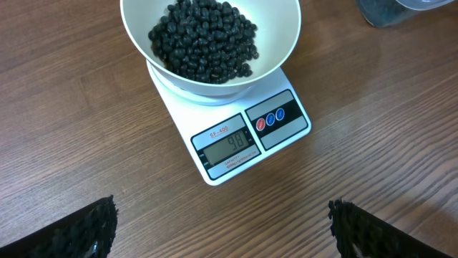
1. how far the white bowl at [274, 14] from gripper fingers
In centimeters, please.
The separation between the fingertips and the white bowl at [274, 14] measures 23.7 centimeters.
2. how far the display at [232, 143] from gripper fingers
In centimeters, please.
The separation between the fingertips and the display at [232, 143] measures 17.8 centimeters.
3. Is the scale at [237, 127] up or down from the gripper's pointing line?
To aim directly at the scale at [237, 127], the end effector must shift, in its own frame, down.
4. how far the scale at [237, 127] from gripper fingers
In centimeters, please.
The separation between the fingertips and the scale at [237, 127] measures 18.4 centimeters.
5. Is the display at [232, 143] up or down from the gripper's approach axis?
In the gripper frame, pointing straight at the display at [232, 143] requires the gripper to move down.
